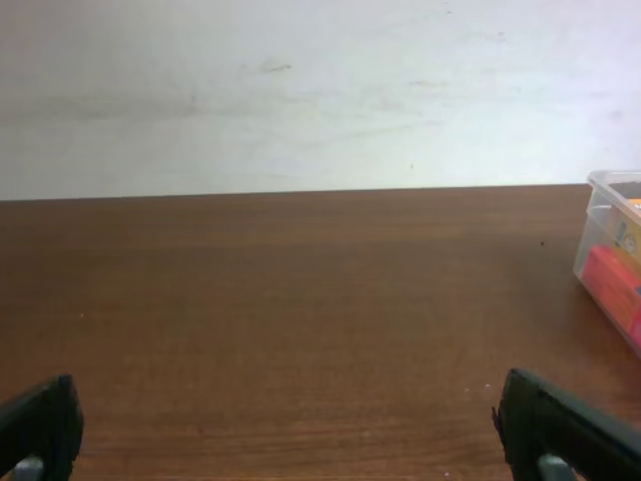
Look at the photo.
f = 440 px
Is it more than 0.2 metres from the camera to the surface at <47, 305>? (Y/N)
Y
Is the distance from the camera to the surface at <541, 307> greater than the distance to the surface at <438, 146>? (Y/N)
N
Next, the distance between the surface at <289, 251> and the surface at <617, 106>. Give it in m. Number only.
0.482
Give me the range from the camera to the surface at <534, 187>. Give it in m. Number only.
0.637
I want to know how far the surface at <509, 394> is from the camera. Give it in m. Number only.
0.094
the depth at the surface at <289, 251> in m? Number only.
0.489
